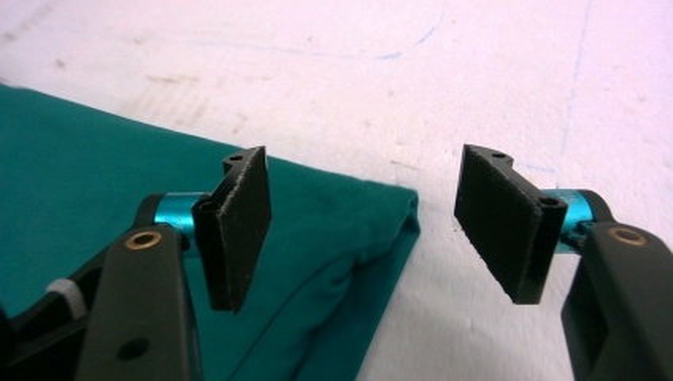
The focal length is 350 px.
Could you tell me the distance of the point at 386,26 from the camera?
20.9 centimetres

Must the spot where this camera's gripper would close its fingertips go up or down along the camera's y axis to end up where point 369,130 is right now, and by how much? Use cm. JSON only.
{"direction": "up", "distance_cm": 3.6}

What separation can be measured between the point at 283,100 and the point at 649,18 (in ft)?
0.610

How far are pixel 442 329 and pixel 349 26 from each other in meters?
0.183

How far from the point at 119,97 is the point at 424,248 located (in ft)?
0.762

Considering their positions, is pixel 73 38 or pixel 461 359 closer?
pixel 461 359

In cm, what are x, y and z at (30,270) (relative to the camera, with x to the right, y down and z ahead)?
(-16.1, 4.3, 18.1)

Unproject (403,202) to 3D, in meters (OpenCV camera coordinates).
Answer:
(0.028, 0.005, 0.144)

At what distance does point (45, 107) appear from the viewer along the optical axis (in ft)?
0.814

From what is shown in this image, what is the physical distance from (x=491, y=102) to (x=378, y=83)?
0.191 feet

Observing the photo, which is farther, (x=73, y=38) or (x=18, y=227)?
(x=73, y=38)

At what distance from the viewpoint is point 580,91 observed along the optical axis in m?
0.154

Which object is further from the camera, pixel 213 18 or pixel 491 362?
pixel 213 18

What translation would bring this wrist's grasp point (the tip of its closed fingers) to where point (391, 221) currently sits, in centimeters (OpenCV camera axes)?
(1.4, 0.6, 2.9)

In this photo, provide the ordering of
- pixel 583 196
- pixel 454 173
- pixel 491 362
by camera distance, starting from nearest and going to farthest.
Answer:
pixel 583 196 < pixel 491 362 < pixel 454 173

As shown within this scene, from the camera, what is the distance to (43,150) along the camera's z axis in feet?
0.738

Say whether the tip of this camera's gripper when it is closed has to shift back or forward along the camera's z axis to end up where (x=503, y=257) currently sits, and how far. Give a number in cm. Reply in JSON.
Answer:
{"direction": "back", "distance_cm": 2.8}

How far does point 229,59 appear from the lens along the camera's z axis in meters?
0.231

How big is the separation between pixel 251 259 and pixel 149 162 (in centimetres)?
14.3

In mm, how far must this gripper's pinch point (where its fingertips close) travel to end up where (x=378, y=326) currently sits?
46

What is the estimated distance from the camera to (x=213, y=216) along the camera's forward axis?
7.1cm

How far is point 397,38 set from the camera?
201mm

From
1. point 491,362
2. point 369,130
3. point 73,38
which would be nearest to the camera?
point 491,362

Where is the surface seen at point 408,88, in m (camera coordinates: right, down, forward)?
(0.038, -0.053, 0.180)

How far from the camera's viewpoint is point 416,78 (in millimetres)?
182

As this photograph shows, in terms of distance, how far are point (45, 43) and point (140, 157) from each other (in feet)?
0.733

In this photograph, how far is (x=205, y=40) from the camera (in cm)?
25.1
